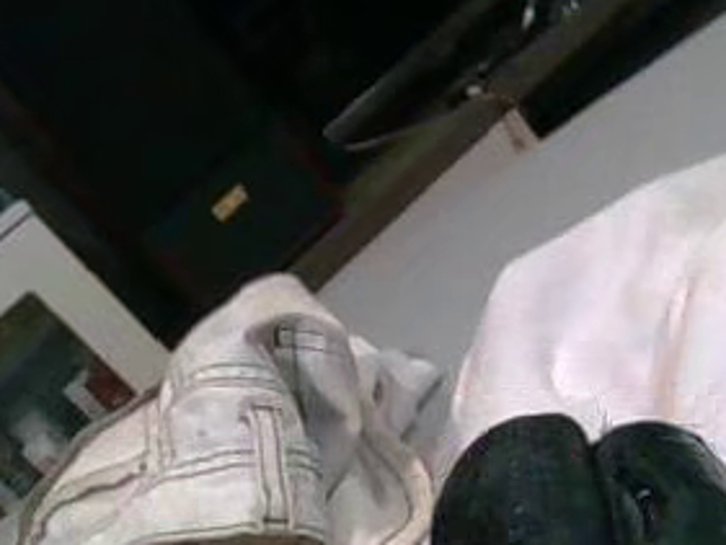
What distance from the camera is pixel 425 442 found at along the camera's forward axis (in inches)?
20.92

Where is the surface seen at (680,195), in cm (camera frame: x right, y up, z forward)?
(11.5, 2.8, 37.2)

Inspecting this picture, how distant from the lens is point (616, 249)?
0.348 m

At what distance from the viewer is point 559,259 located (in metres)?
0.358

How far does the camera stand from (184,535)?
403mm

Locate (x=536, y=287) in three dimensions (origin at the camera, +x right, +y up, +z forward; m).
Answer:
(0.058, -0.005, 0.346)

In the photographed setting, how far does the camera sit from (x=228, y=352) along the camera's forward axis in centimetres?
45.3

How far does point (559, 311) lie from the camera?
0.331 metres

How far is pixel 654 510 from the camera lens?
0.076m

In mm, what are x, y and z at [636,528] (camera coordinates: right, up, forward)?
(20, -19, 75)

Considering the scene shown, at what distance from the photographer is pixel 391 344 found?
693mm

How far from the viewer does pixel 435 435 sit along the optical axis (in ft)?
1.755
